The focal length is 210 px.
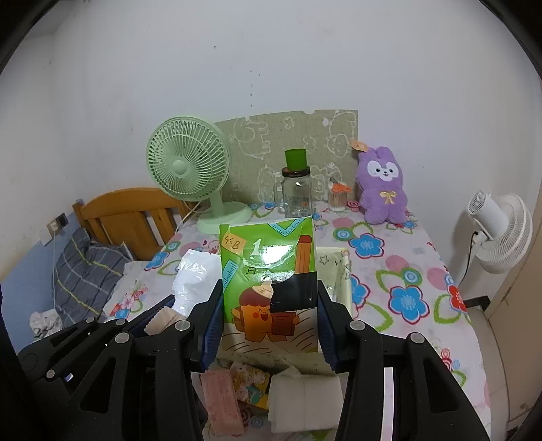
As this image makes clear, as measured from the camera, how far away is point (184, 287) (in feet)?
0.41

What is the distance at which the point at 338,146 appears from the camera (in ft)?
1.77

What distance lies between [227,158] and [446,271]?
52.6 centimetres

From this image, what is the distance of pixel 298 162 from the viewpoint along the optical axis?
46.2cm

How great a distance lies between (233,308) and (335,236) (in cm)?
40.8

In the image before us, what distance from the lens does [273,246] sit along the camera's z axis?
0.338 feet

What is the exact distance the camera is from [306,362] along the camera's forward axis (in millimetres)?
193

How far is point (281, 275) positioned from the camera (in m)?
0.10

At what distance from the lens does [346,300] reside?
20.6cm

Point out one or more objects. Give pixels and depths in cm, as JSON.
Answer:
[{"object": "fabric bin", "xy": [344, 275], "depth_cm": 24.0}, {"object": "green tissue pack", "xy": [269, 292], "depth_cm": 9.7}]

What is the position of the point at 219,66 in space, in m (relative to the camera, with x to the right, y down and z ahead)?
(-0.145, -0.482, 0.456)

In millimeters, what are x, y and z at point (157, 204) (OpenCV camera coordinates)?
(-433, -109, 722)

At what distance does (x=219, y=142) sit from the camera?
1.318 feet

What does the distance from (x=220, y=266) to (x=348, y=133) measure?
1.783 ft

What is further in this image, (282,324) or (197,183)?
(197,183)

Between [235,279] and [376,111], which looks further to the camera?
[376,111]

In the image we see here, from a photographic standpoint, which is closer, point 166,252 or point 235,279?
point 235,279

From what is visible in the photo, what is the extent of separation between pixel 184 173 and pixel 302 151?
0.888ft
